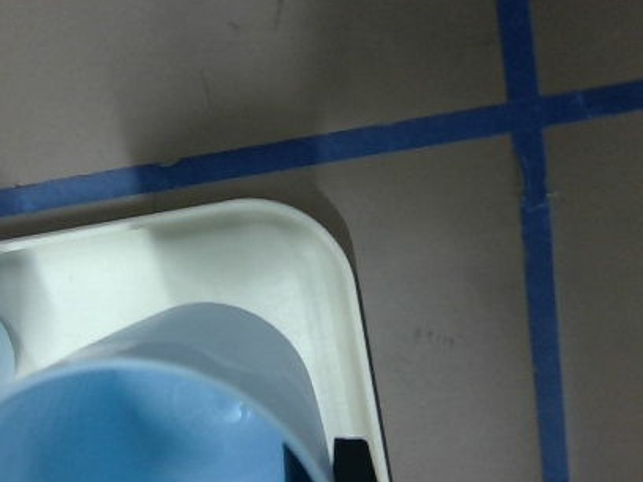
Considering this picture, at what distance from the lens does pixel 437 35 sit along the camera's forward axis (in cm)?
23.1

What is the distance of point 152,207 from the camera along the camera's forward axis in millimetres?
247

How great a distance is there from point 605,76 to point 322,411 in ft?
0.493

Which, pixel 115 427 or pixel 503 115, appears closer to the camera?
pixel 115 427

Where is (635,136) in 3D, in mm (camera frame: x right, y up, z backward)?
(102, 34, -245)

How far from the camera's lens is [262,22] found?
22.7 centimetres

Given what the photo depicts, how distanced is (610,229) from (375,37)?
0.341 ft

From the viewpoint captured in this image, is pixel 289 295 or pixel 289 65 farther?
pixel 289 295

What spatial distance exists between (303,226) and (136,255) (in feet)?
0.193

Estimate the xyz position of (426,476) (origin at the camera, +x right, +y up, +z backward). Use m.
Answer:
(0.040, -0.091, -0.288)

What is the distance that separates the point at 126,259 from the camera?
0.249 metres

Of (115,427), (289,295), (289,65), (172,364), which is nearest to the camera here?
(172,364)

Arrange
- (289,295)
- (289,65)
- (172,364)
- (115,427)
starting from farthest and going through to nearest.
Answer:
(289,295) > (289,65) > (115,427) > (172,364)

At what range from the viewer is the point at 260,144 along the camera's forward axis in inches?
9.47

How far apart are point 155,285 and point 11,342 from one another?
0.190ft

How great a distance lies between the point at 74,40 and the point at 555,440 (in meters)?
0.224

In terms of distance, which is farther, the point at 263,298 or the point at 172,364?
the point at 263,298

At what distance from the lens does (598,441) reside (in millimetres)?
285

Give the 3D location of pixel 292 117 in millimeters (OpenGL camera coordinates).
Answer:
(-10, 40, -238)

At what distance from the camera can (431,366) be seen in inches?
10.69

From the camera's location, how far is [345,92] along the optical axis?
23.6 centimetres

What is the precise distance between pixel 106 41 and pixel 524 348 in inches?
7.06

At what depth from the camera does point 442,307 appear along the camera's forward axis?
0.264 meters
